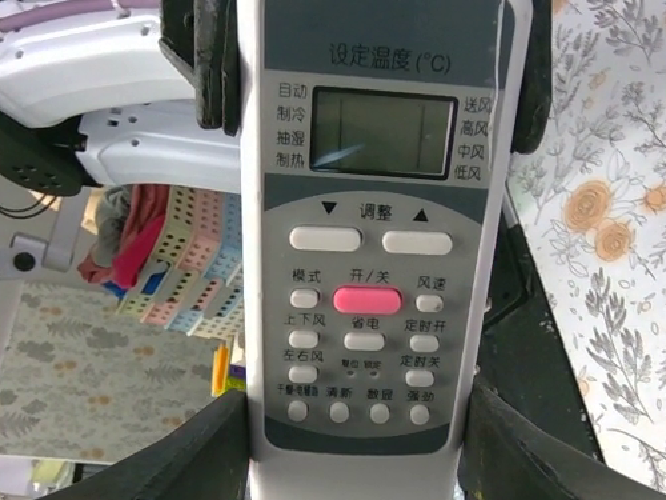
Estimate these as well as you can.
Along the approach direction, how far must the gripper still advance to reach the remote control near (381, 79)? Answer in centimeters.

1.9 cm

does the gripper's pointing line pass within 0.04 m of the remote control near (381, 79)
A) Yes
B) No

B

